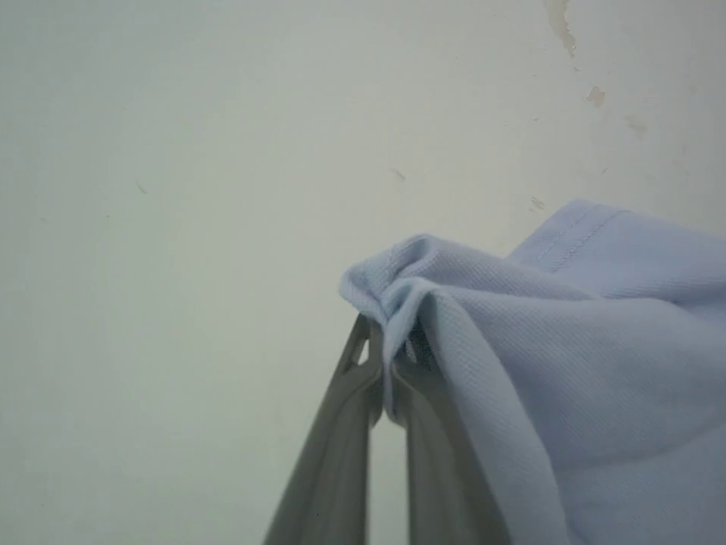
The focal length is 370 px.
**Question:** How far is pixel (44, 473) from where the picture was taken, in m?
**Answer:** Looks like 0.358 m.

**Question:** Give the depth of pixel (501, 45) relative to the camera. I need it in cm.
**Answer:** The depth is 32.7 cm.

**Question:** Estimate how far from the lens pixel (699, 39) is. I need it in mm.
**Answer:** Depth: 322 mm.

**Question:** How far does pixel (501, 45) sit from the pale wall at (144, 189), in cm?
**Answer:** Around 34.1 cm, point to point.

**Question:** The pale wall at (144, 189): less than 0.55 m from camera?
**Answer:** Yes.

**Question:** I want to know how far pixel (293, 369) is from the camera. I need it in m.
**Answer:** Looks like 0.342 m.

